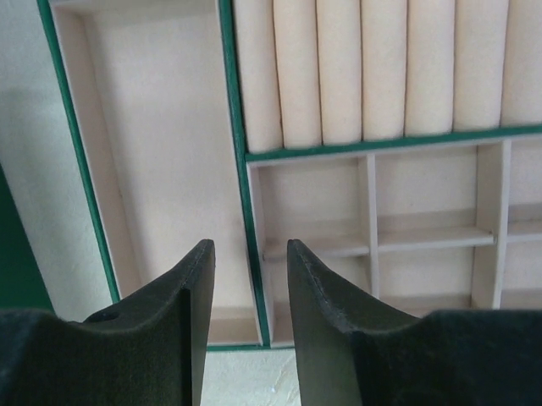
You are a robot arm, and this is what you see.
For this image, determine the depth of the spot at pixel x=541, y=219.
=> Roughly 0.165m from the viewpoint.
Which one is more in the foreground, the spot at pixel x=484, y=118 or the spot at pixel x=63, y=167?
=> The spot at pixel x=484, y=118, it seems.
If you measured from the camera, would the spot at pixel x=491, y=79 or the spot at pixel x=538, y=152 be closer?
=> The closer one is the spot at pixel x=491, y=79.
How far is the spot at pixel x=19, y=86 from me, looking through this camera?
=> Roughly 0.158m from the viewpoint.
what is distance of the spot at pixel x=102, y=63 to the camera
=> The depth is 0.154m.
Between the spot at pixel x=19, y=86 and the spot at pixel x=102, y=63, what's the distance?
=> approx 0.041m
